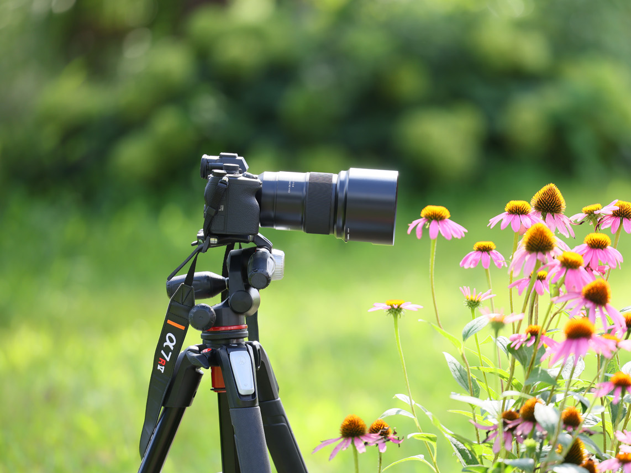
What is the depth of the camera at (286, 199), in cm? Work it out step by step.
Endpoints: (201, 175), (397, 189)
Real span ≈ 22.4 cm
Span in pixels = √((397 - 201)² + (189 - 175)²) = 196 px
Focal length ≈ 2480 px
Depth = focal length · real span / span in pixels = 2480 · 22.4 / 196 = 283.4 cm
